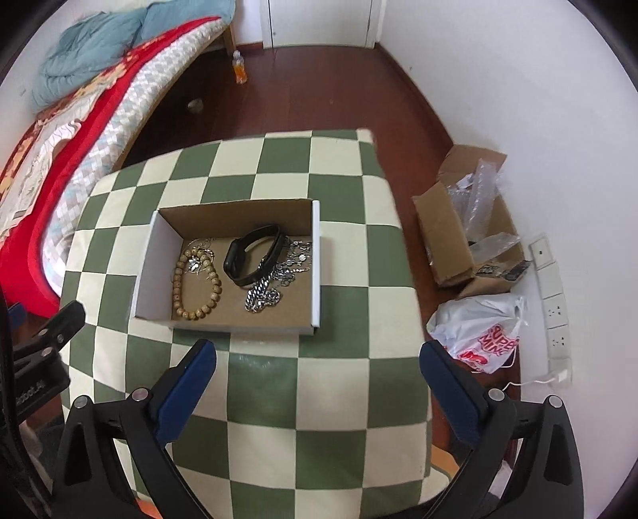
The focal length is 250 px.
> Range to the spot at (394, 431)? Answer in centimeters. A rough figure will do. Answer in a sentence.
The spot at (394, 431) has a depth from the camera of 22 cm.
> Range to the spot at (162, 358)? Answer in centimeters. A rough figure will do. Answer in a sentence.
The spot at (162, 358) has a depth from the camera of 24 cm.
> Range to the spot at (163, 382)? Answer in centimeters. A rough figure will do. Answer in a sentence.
The spot at (163, 382) has a depth from the camera of 7 cm.
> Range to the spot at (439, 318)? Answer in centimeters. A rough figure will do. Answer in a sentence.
The spot at (439, 318) has a depth from the camera of 66 cm.
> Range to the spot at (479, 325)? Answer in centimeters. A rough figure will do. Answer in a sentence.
The spot at (479, 325) has a depth from the camera of 55 cm.
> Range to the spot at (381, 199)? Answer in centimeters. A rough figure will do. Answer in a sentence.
The spot at (381, 199) has a depth from the camera of 32 cm.
